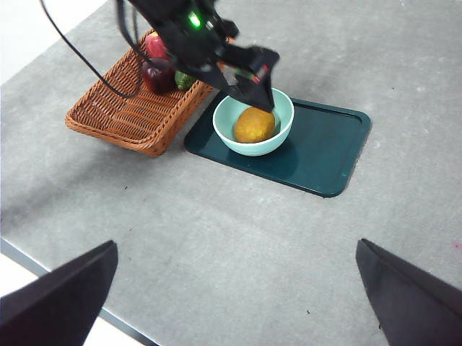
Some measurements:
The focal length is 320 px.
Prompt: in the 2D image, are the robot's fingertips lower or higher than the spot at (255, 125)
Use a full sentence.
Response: The robot's fingertips are lower in the 2D image.

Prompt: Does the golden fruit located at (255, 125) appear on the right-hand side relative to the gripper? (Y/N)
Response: Y.

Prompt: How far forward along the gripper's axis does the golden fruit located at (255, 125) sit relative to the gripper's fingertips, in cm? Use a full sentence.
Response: Only counting the approach direction, the golden fruit located at (255, 125) is forward of the fingertip plane by 35.6 cm.

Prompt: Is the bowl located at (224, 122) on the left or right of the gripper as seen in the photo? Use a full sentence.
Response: In this image, the bowl located at (224, 122) sits on the gripper's left.

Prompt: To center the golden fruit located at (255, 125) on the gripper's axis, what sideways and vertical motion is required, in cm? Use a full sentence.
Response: In gripper coordinates, pointing the fingers straight at the golden fruit located at (255, 125) calls for a shift of 2.6 cm right and 3.5 cm down.

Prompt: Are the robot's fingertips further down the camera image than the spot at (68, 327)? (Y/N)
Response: N.

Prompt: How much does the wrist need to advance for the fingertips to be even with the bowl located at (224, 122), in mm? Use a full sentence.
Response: For the fingertips to be even with the bowl located at (224, 122), the arm must advance 381 mm.

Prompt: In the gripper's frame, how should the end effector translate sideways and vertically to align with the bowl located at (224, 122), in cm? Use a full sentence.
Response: In gripper coordinates, pointing the fingers straight at the bowl located at (224, 122) calls for a shift of 1.8 cm left and 3.6 cm down.

